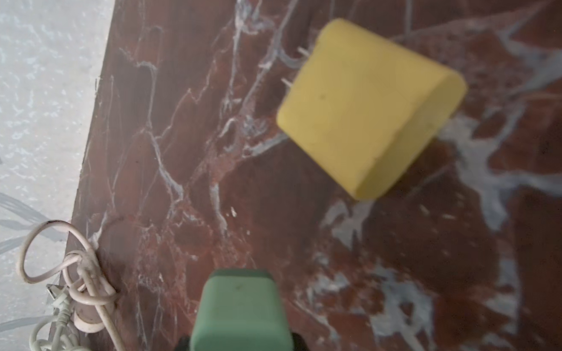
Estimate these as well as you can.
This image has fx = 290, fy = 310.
Tell me the distance from the viewpoint to the surface at (188, 171). -> The camera is 19.7 cm from the surface at (188, 171).
What's the straight distance from the surface at (60, 35) over to the surface at (347, 292)? -> Straight line: 39.2 cm.
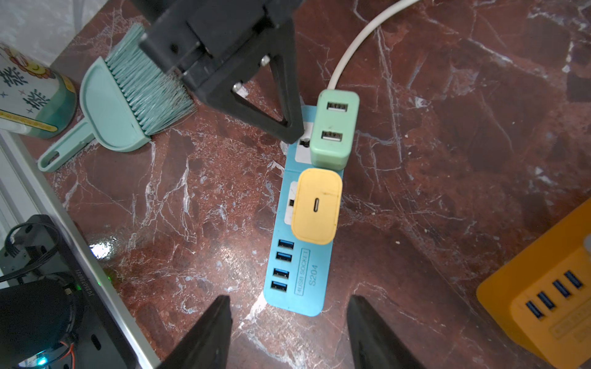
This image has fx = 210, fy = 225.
Tell me the distance from the viewpoint to the surface at (119, 101). -> The camera is 23.9 cm from the surface at (119, 101).
What's the straight distance from the surface at (490, 164) over to the surface at (267, 162)? -> Straight line: 20.1 cm.
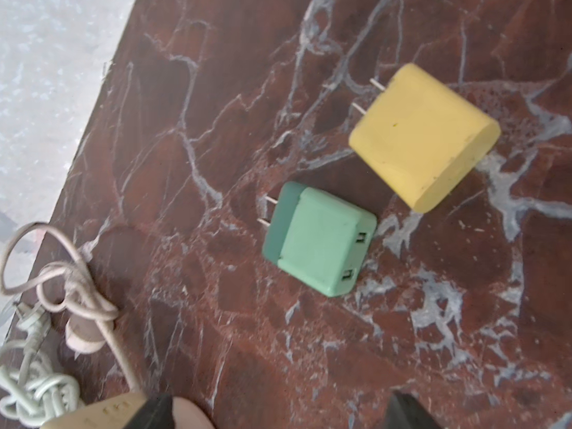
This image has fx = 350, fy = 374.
Tell me the distance from the viewpoint to the surface at (479, 324). -> The camera is 14.8 cm from the surface at (479, 324).
What's the straight distance from the surface at (479, 324) over to the surface at (8, 101)? -> Straight line: 45.6 cm.
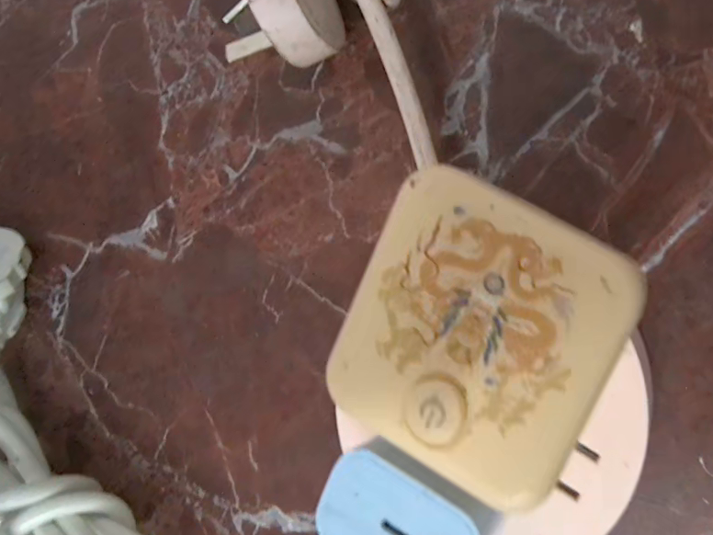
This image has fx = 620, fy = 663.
Tell me the distance from the viewpoint to the surface at (643, 28). -> The camera is 18.9 cm from the surface at (643, 28).
What's the straight distance from the surface at (599, 224) over to the surface at (643, 28)? -> Straight line: 6.1 cm.
